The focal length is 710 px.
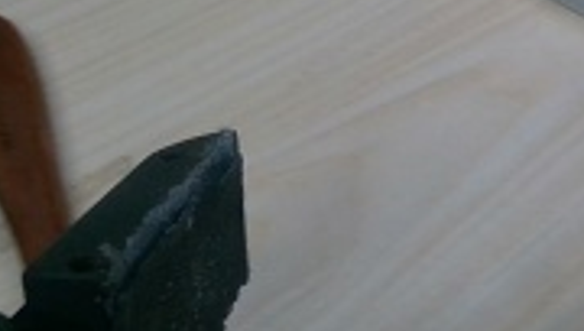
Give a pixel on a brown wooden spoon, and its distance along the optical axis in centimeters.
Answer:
(1,121), 20.5 centimeters

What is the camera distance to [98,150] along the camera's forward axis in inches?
8.19

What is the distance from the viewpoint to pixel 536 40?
20.6 centimetres

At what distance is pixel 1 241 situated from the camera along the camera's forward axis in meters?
0.197

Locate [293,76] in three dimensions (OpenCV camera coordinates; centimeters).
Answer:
(0.1, -2.6, 21.2)

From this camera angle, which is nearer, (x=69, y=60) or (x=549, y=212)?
(x=549, y=212)

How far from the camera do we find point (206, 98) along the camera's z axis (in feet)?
0.695

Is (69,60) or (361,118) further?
(69,60)

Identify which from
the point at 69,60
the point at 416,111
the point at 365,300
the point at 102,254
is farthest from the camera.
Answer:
the point at 69,60

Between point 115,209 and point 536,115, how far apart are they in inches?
5.65

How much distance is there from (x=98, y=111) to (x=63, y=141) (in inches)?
0.48

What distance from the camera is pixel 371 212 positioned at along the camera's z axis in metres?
0.185

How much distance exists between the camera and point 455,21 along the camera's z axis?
0.702ft

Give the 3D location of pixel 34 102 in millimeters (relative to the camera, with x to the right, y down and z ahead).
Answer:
(-68, -18, 209)

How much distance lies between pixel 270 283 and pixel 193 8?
0.322 feet

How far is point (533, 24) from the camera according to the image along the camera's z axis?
0.684 ft

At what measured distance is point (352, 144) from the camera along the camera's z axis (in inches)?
7.74

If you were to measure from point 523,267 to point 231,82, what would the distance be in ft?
0.327
